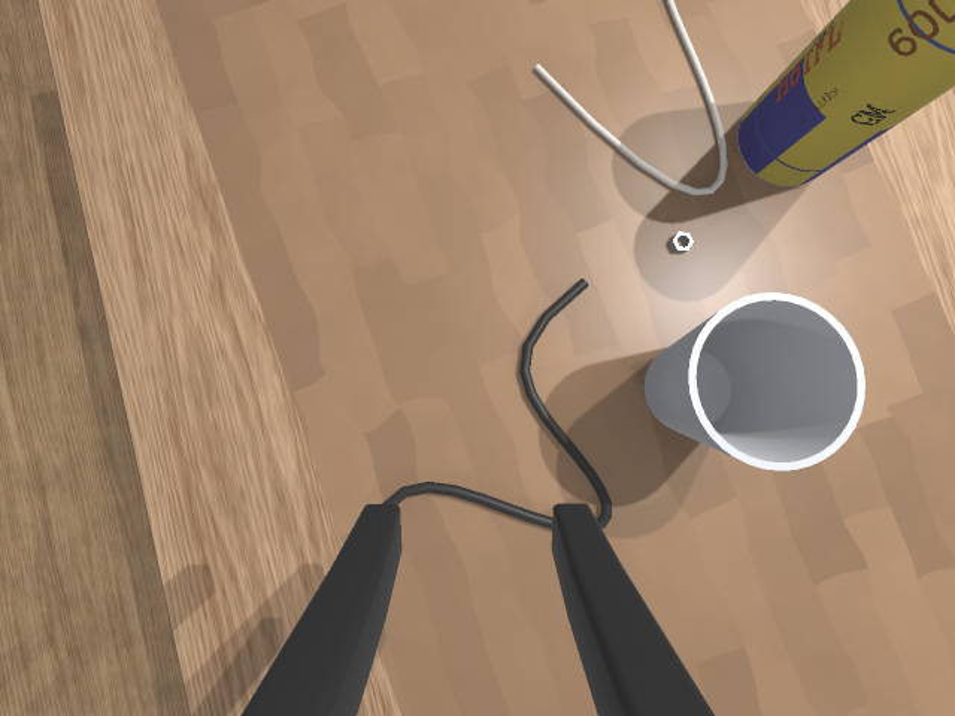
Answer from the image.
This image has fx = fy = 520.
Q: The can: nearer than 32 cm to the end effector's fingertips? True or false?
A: true
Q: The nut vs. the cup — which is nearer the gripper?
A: The cup, it's closer.
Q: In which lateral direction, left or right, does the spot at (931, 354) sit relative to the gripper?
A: Looks like right.
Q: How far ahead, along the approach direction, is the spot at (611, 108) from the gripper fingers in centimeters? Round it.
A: 20 cm.
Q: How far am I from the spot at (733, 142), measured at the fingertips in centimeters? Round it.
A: Distance is 27 cm.
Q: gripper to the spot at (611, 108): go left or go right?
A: Right, I think.
